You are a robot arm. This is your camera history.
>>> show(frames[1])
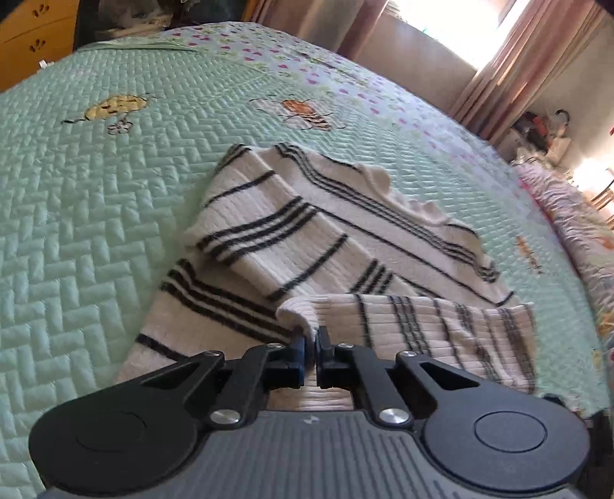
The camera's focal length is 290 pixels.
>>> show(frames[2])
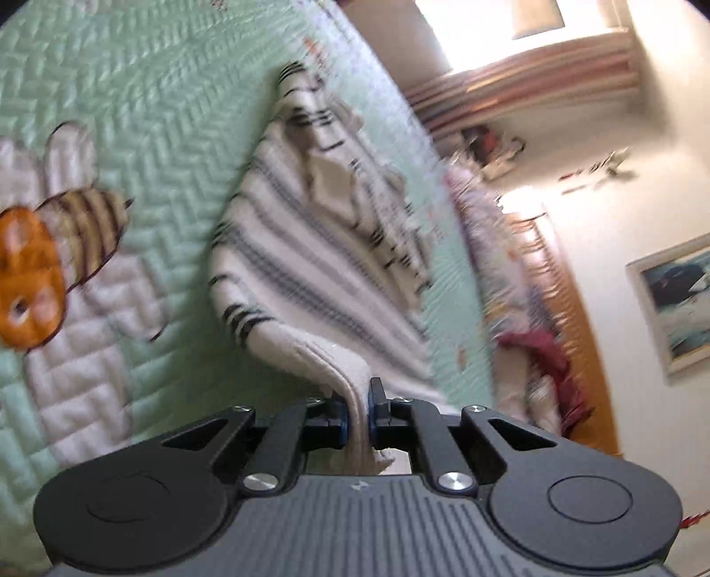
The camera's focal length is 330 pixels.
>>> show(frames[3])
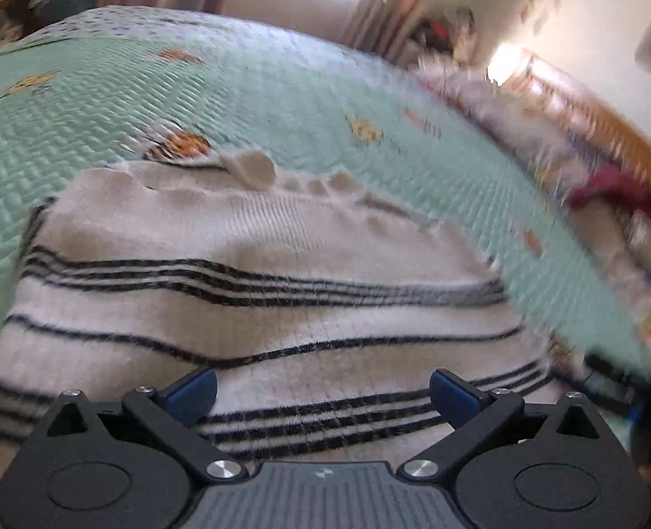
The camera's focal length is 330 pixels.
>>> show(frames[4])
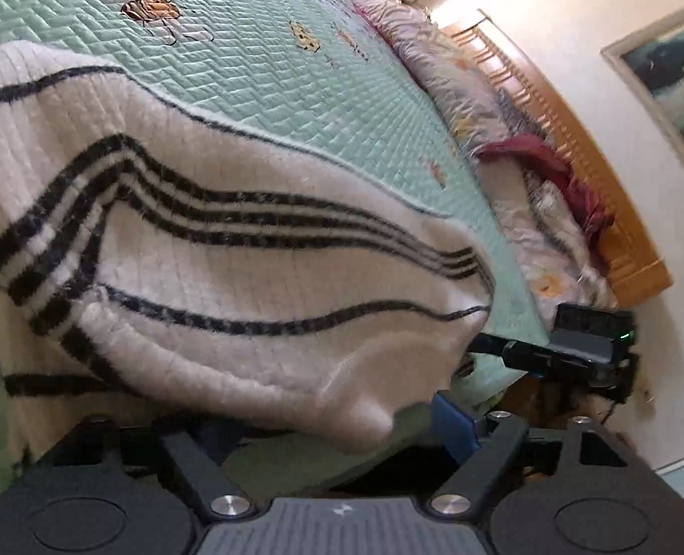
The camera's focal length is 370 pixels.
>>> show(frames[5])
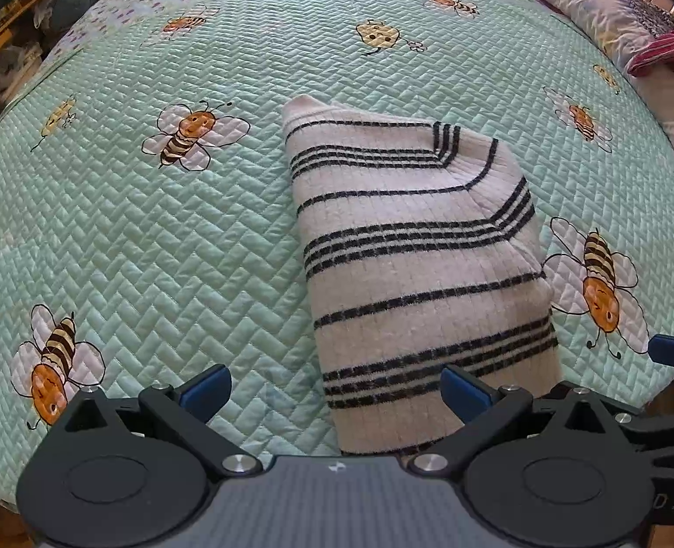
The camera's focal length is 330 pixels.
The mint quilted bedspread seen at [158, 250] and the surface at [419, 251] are 9 in apart.
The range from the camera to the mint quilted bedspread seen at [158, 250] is 11 in.
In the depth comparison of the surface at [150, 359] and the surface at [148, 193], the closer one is the surface at [150, 359].
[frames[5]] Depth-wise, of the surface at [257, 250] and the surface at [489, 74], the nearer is the surface at [257, 250].
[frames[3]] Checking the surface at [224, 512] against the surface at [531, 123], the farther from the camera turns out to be the surface at [531, 123].
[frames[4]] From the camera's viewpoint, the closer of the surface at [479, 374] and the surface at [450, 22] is the surface at [479, 374].
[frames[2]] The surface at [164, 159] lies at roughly 8 in from the camera.
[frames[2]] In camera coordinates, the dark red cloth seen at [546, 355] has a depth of 43 in.
